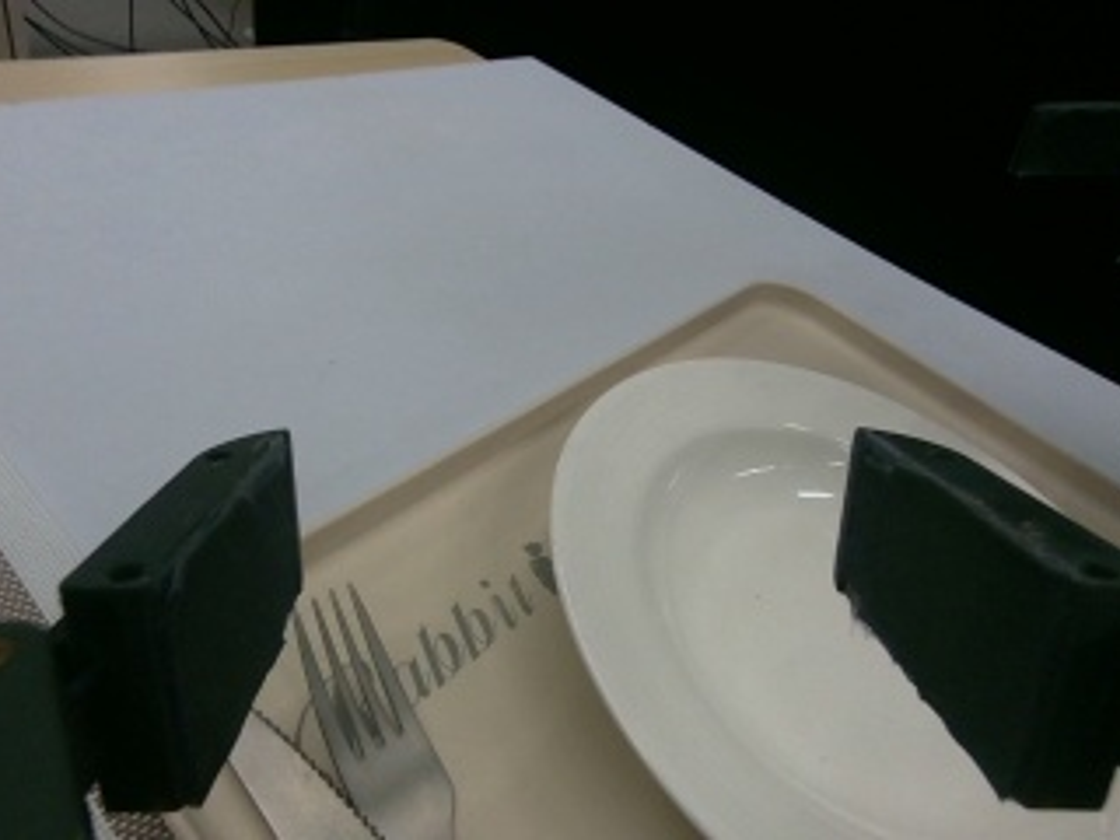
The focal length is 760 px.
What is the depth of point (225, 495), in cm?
7.8
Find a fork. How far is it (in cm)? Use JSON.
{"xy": [393, 778], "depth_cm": 18.6}
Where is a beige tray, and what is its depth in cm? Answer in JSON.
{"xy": [435, 547], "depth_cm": 24.0}
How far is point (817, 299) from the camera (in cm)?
40.5
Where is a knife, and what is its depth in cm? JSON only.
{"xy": [302, 803], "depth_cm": 17.5}
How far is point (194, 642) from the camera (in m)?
0.069
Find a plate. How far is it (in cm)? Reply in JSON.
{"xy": [792, 743], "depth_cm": 22.3}
